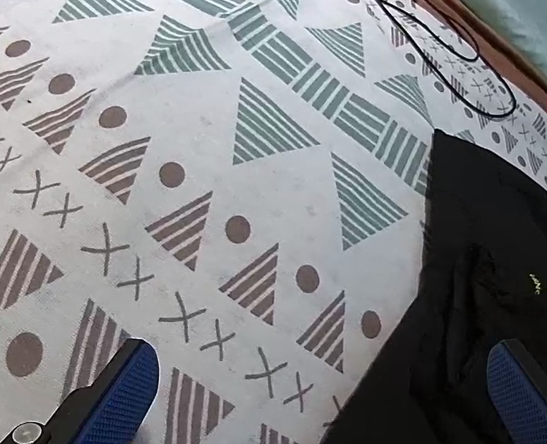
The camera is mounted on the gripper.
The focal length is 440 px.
Is the black garment at 499,294 or is the point at 50,273 the farther one from the camera?
A) the black garment at 499,294
B) the point at 50,273
A
Estimate the camera's range to the point at 4,164.
A) 43 centimeters
B) 27 centimeters
C) 69 centimeters
D) 17 centimeters
D
How far is the point at 69,151 from me, looking through this camera?
A) 60 centimeters
B) 107 centimeters
C) 34 centimeters
D) 19 centimeters
D
Is the point at 316,110 or is the point at 266,193 the farther one from the camera?
A) the point at 316,110
B) the point at 266,193
A
I want to know how far the point at 516,88 is from the camera.
A) 103 centimeters
B) 51 centimeters
C) 207 centimeters
D) 417 centimeters
B
From this vantage point, how far off is the point at 539,271?
A) 12 centimeters
B) 8 centimeters
C) 31 centimeters
D) 20 centimeters
C
What is the true 3D distance from the point at 316,110 to the black garment at 499,294?
A) 10 centimeters
B) 18 centimeters
C) 6 centimeters
B
